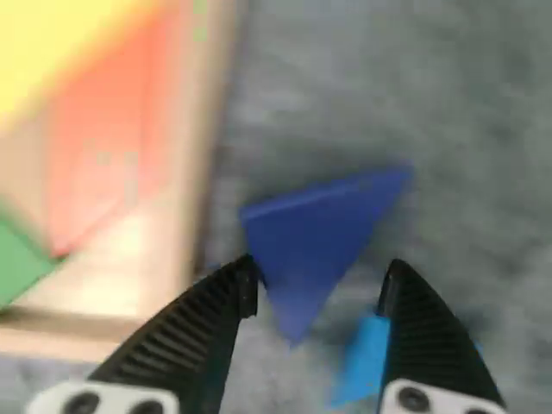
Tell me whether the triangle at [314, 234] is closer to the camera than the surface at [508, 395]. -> yes
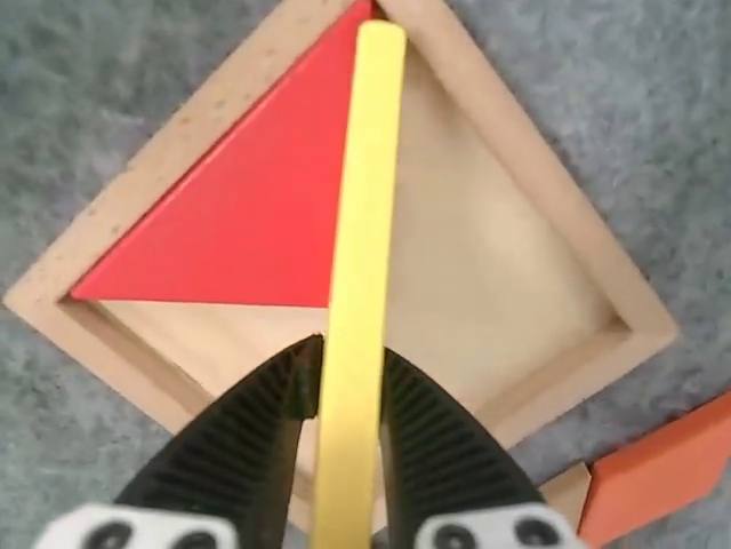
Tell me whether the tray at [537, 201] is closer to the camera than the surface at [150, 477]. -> no
